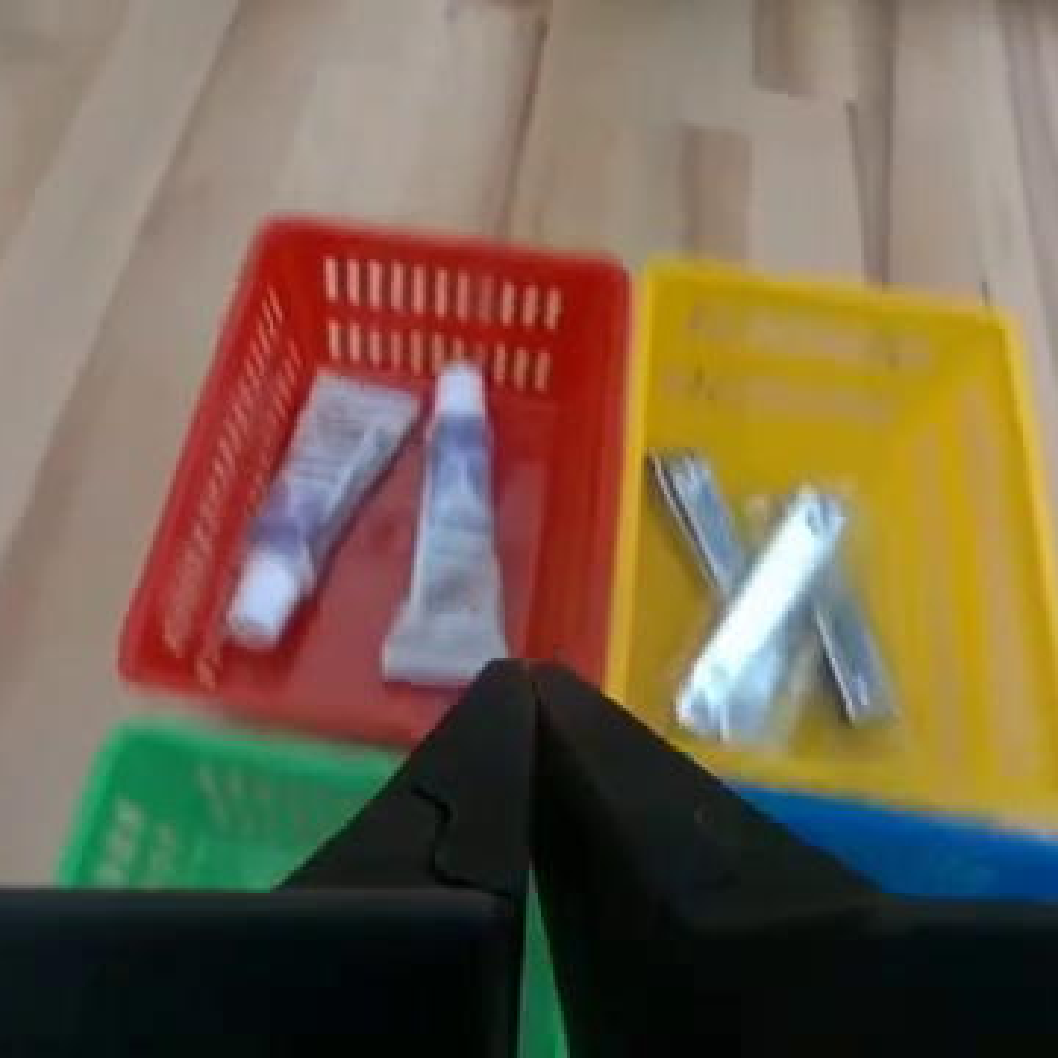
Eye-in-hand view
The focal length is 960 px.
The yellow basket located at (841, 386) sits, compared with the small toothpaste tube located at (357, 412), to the right in the photo.
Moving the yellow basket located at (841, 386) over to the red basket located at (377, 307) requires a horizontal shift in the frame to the left.
